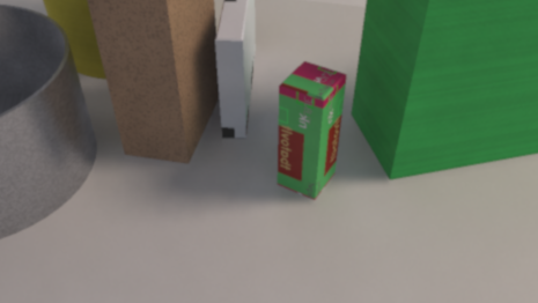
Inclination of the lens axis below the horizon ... 41°
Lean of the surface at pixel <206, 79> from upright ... 0°
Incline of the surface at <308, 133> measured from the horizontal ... 90°
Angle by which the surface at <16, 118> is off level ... 90°
